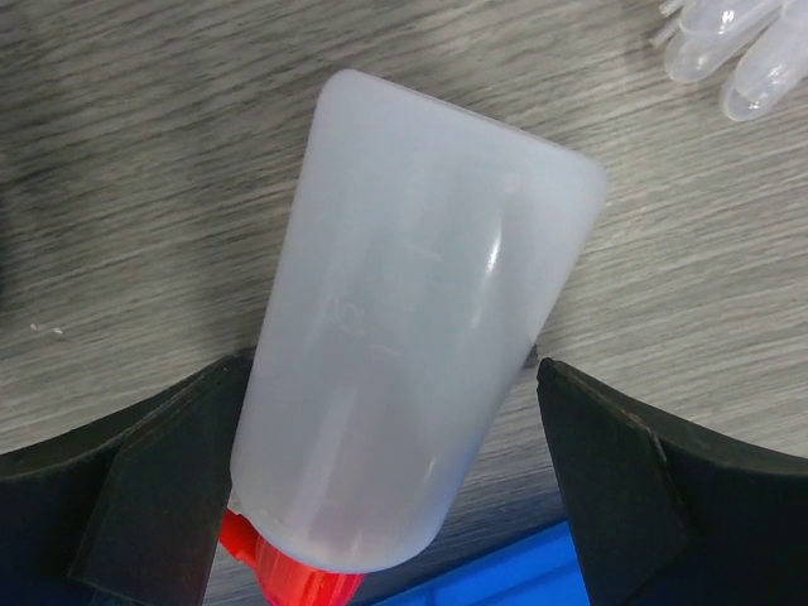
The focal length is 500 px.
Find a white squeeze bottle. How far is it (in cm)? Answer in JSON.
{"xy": [442, 221], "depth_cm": 8.3}
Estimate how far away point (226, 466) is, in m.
0.13
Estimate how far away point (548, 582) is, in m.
0.17
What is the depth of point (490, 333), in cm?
9.4
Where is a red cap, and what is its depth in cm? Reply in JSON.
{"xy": [291, 583], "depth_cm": 13.2}
